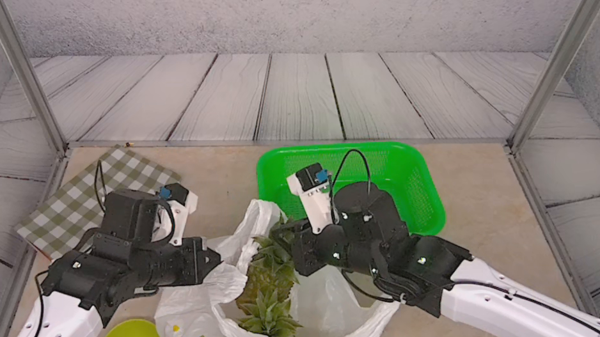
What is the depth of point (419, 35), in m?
1.05
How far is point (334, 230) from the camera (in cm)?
65.7
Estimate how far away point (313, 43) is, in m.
1.07
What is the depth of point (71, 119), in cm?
121.8
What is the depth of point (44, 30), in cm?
102.8
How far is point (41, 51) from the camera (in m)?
1.07
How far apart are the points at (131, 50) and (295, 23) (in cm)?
36.9
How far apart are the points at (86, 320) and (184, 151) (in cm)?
77.4
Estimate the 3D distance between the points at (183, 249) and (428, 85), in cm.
76.5
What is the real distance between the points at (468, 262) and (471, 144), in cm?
79.9
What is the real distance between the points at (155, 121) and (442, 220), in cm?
72.1
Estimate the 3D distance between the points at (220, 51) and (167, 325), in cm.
59.9
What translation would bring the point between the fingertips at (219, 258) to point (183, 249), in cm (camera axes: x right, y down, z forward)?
-4.2, -2.8, -9.0
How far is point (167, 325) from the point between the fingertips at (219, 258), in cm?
15.2
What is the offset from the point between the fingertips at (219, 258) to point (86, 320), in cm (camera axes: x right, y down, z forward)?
-11.3, 1.9, -27.0
